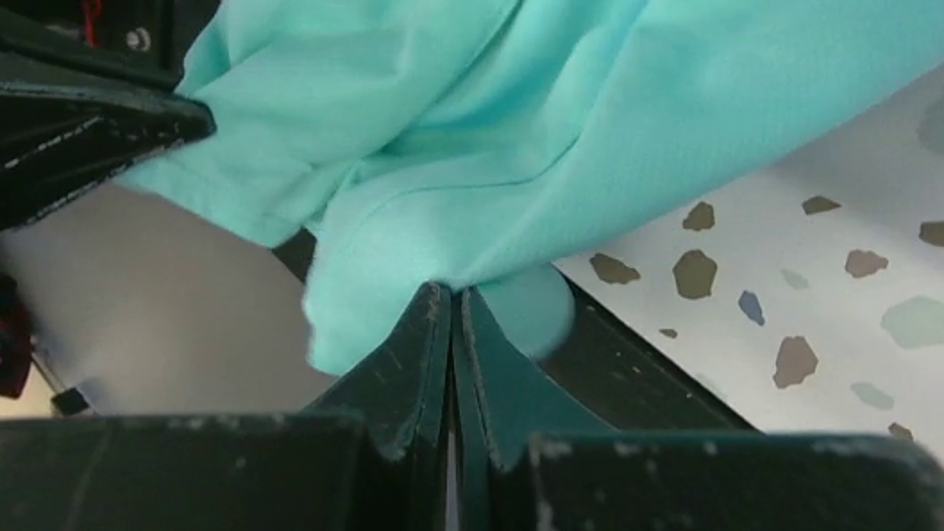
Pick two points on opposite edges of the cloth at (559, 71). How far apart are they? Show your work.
Real size ≈ 22.2 cm
Edge pixels: (186, 71), (923, 71)
Size in pixels = 923 − 186 = 737 px
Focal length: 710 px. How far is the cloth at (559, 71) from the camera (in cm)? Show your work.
Depth = focal length × real size ÷ size in pixels = 710 × 22.2 ÷ 737 = 21.4 cm
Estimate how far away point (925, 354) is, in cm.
19.7
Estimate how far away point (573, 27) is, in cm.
21.2
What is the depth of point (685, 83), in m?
0.177
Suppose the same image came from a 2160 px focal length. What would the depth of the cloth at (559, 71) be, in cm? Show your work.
Depth = focal length × real size ÷ size in pixels = 2160 × 22.2 ÷ 737 = 65.1 cm
